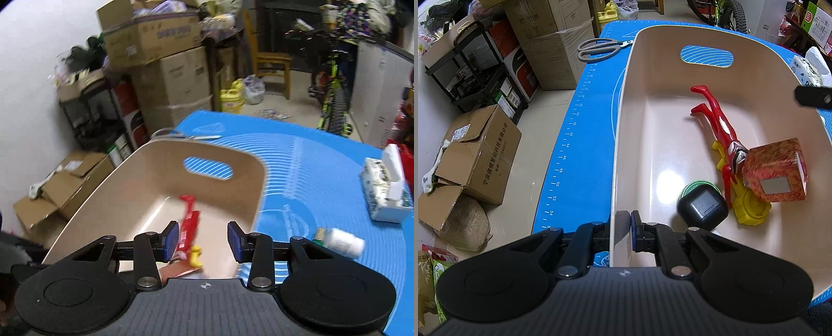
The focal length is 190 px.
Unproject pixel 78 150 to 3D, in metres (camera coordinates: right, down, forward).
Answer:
(-0.839, -0.215, 1.066)

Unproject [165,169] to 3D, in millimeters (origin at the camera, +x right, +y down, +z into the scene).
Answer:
(-70, -23, 335)

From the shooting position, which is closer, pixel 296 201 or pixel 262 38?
pixel 296 201

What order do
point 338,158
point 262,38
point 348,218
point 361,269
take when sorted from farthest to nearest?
point 262,38
point 338,158
point 348,218
point 361,269

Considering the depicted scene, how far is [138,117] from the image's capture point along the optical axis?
1.103 meters

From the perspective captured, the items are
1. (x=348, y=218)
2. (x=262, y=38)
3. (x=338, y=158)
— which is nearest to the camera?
(x=348, y=218)

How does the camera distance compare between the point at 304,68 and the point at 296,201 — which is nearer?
the point at 296,201

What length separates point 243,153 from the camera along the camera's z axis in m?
0.255

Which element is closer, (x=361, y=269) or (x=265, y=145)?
(x=361, y=269)

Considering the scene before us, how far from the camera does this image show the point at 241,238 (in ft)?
0.332

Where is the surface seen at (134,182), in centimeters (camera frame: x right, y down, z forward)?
(-11.6, 0.1, 30.1)

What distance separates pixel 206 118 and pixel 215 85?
0.790m

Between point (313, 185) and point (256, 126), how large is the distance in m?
0.252

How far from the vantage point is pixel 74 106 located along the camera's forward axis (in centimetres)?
94.8

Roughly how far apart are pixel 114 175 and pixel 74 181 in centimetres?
77.6

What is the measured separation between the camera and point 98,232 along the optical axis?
24.6 centimetres

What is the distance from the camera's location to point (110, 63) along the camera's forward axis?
2.524 ft

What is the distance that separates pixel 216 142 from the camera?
48.7cm

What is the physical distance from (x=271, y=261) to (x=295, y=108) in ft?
5.993

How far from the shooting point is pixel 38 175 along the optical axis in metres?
0.872

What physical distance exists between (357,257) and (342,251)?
0.033 m

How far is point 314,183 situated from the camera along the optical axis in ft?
1.152

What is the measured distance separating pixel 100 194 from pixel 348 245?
0.366 meters
